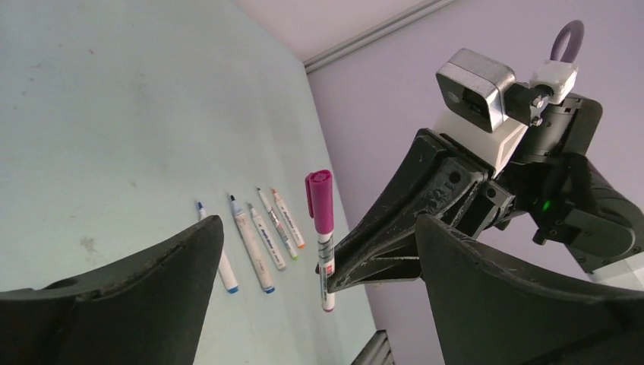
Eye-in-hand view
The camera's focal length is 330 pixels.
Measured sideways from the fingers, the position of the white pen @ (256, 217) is 94 millimetres left.
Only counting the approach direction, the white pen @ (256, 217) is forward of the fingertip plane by 177 millimetres.
